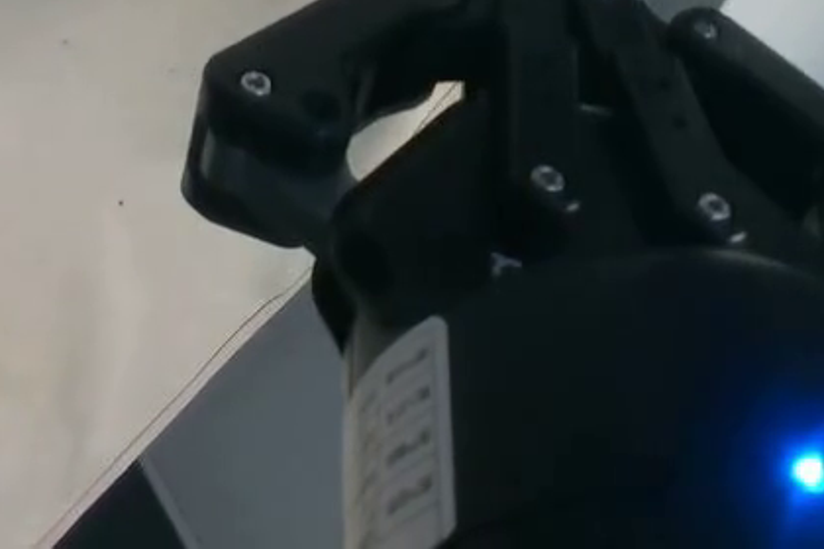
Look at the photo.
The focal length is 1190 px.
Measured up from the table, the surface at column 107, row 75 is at 0 mm.
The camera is 357 mm above the table.
